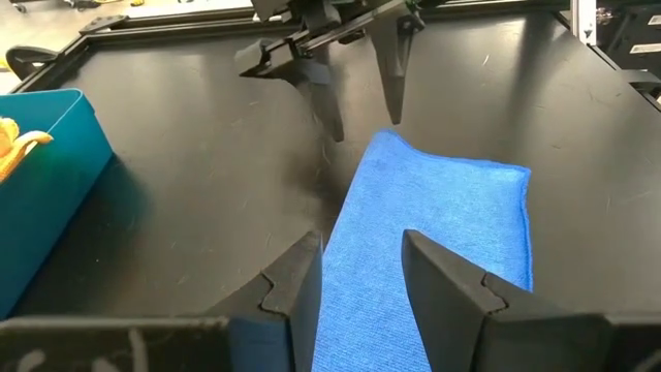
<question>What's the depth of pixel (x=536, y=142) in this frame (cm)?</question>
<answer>30.7 cm</answer>
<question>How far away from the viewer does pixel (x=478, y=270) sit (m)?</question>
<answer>0.076 m</answer>
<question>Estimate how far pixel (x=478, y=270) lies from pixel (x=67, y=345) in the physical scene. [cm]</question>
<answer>7.4 cm</answer>
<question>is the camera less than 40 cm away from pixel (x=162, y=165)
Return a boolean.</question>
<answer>true</answer>
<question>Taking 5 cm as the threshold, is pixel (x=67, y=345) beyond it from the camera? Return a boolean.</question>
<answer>false</answer>
